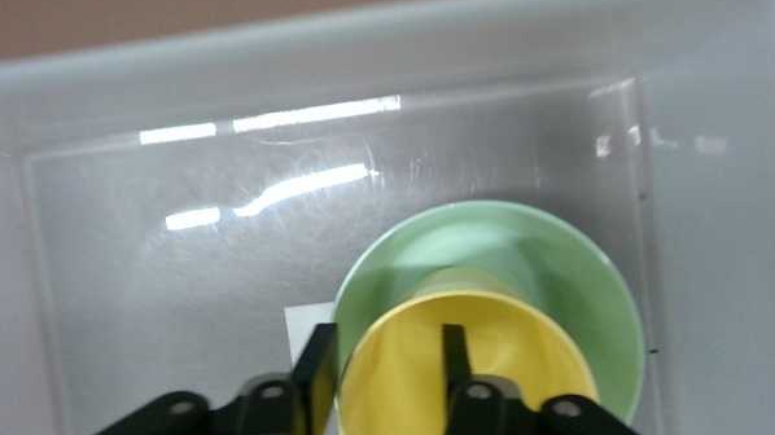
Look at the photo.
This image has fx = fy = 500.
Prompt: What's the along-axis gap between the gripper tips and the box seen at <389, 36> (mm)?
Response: approximately 25 millimetres

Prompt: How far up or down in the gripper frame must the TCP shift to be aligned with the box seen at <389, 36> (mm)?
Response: 113 millimetres up

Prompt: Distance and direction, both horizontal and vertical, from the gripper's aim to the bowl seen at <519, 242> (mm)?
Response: 51 millimetres to the right, 34 millimetres up

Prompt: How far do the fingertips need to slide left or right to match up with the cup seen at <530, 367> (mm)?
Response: 52 millimetres to the right

